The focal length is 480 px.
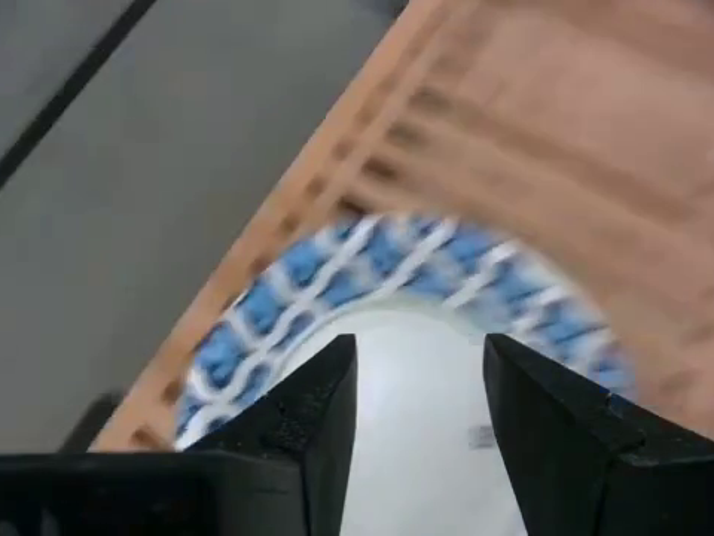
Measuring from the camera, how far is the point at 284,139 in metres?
1.462

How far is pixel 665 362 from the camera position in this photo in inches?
9.23

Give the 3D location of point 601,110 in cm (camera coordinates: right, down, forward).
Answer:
(14.6, -9.4, 28.1)

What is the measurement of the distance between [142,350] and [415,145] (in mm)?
1208

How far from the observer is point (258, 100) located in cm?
151.7

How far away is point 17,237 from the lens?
1443 mm

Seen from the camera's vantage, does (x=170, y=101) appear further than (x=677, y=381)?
Yes

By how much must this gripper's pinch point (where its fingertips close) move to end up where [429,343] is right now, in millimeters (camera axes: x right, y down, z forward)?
(20, 16, 123)

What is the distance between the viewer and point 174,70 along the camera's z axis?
62.37 inches

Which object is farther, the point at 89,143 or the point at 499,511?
the point at 89,143

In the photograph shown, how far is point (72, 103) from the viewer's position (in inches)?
62.22

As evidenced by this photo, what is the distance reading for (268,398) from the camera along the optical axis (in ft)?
0.240

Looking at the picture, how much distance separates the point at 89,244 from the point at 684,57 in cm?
148.5

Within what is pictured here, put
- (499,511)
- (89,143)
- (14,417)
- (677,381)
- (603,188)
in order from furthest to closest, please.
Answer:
1. (89,143)
2. (14,417)
3. (603,188)
4. (677,381)
5. (499,511)

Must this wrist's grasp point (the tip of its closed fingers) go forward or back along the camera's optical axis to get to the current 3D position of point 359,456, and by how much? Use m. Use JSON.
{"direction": "forward", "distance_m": 0.113}

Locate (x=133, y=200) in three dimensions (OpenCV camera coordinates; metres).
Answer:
(-0.658, -0.199, 1.444)

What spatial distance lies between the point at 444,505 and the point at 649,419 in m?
0.166

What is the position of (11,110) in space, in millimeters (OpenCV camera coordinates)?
(-1116, -507, 1594)

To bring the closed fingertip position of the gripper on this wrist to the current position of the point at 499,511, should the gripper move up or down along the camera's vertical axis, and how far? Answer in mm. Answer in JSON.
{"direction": "down", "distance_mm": 81}

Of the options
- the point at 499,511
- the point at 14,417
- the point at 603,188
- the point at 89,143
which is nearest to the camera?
the point at 499,511

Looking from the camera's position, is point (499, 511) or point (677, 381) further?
point (677, 381)

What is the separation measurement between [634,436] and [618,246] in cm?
22.5

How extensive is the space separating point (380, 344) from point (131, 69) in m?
1.702

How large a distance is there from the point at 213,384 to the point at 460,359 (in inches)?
4.43

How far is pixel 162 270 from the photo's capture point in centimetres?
136.1

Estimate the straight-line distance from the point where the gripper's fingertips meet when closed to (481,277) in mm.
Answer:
116

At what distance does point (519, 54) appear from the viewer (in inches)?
11.79
